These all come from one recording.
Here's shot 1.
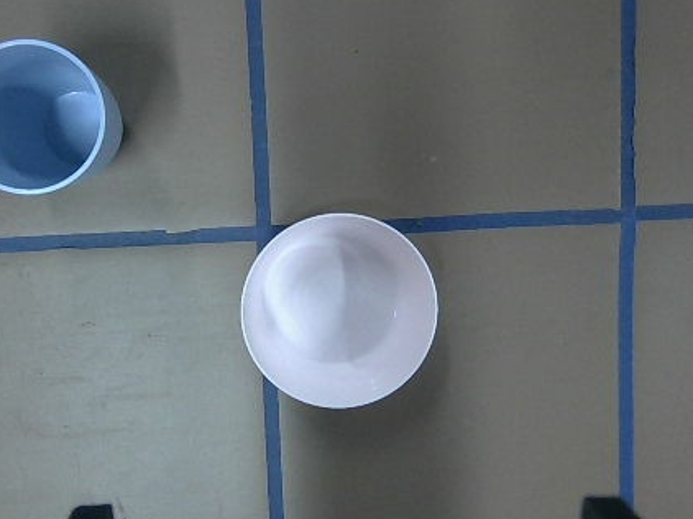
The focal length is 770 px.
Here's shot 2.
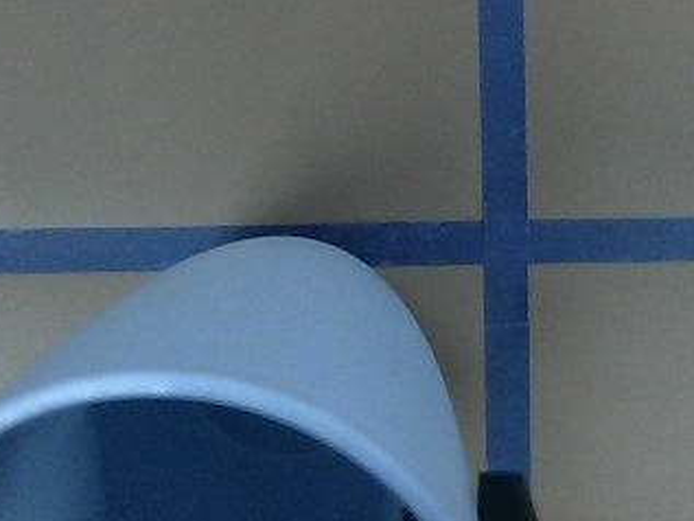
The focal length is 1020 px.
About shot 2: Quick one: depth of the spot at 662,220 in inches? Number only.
8.7
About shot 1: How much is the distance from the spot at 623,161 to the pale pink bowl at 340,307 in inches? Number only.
8.3
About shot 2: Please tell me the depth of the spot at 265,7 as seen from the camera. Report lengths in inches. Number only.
8.5
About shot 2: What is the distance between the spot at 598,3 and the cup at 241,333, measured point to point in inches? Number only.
4.7
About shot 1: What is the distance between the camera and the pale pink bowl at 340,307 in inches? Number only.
20.1
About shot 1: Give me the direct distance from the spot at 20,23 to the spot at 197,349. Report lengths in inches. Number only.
9.4
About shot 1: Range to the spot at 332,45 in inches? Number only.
19.3
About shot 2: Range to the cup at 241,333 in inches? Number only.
5.6
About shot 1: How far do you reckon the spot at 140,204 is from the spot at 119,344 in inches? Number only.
3.7
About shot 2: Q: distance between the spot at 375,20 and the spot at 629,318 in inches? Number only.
3.4
